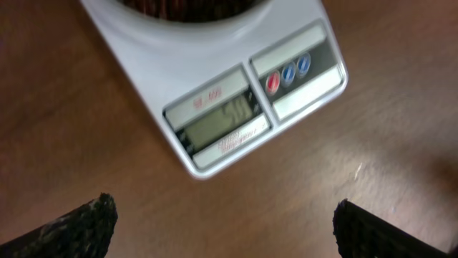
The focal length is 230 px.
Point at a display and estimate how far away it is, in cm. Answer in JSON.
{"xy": [232, 114], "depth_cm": 17.6}
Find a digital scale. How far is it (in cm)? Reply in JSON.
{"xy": [232, 76], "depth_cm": 17.1}
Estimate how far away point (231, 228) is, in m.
0.200
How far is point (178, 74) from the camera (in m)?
0.162
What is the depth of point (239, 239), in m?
0.202
